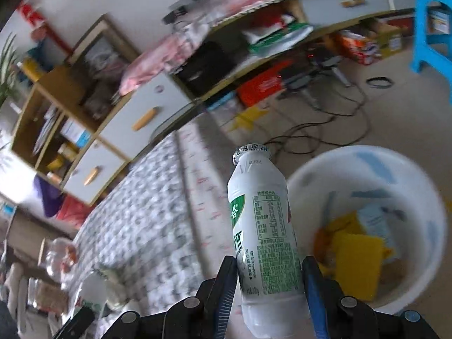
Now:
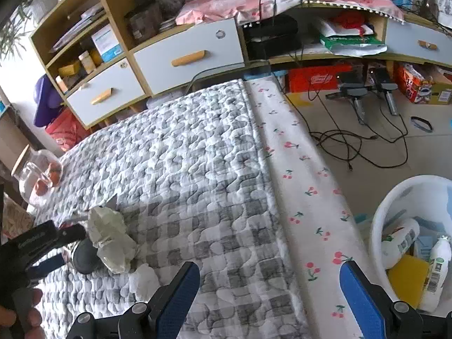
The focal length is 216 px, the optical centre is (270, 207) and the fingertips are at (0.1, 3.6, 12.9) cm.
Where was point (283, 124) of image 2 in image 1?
[198, 163]
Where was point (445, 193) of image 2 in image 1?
[360, 160]
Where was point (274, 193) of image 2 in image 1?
[192, 226]
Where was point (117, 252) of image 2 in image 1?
[113, 297]
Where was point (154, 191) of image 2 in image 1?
[130, 248]
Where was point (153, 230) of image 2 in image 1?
[133, 276]
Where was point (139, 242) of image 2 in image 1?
[128, 287]
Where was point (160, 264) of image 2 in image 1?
[139, 297]
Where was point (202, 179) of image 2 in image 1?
[152, 230]
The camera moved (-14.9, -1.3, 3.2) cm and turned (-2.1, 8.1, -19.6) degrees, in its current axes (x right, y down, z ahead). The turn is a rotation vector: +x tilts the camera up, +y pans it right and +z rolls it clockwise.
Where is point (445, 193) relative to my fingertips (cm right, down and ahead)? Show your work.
In image 1: (360, 160)
Lens distortion: too large to triangulate
Estimated depth ≈ 21.9 cm
Right of the camera ≈ 23.5 cm
Down from the camera ≈ -1.9 cm
From the fingertips = (right, down, depth) - fingertips = (23.5, -1.9, 21.9) - (0.1, 3.6, 12.9) = (23.4, -5.5, 9.0) cm
Would closing now pinch that exact spot? no
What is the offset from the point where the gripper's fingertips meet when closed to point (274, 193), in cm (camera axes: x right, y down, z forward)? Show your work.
In image 1: (192, 226)
Lens distortion: small
Without the rotation = (192, 226) rotated by (2.1, -8.1, 19.6) degrees = (155, 185)
Shift in x = 155 - 274 = -119 px
Pixels from centre = 155 - 270 = -115 px
Depth = (focal length · move right - pixels from centre · move ahead) / shift = (216 · (-14.9) - (-115) · 3.2) / (-119) = (-3218.4 - (-368)) / (-119) = -2850.4 / (-119) = 24.0 cm
Right of the camera = (x - centre x) · depth / focal length = (274 - 270) · 24.0 / 216 = 0.4 cm
Down from the camera = (y - centre y) · depth / focal length = (193 - 207) · 24.0 / 216 = -1.6 cm
From the fingertips = (right, down, depth) - fingertips = (0.4, -1.6, 24.0) - (0.1, 3.6, 12.9) = (0.3, -5.2, 11.1) cm
Would closing now pinch that exact spot? no
